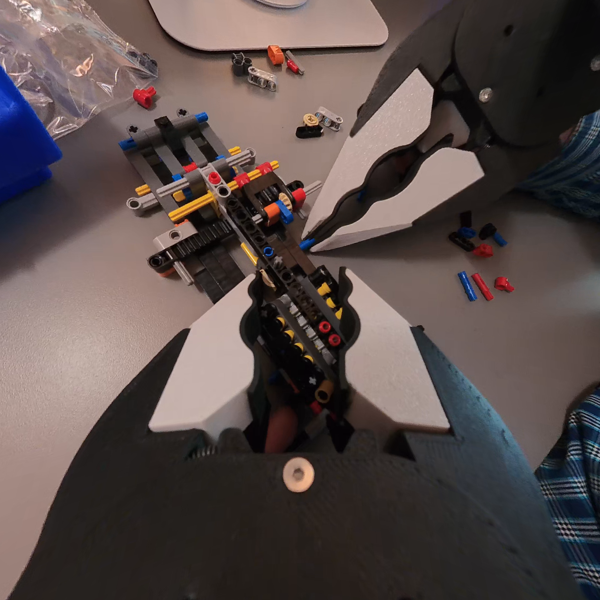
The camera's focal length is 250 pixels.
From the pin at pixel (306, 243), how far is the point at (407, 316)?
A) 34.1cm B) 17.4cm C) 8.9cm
C)
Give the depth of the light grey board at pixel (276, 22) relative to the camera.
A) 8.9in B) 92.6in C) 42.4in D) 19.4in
A)
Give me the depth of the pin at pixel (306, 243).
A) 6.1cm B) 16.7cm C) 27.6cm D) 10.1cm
B)
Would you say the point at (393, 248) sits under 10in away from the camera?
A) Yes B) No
A)
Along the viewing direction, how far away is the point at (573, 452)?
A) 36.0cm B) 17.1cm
B)
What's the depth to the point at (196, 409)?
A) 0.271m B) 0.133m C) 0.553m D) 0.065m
D)
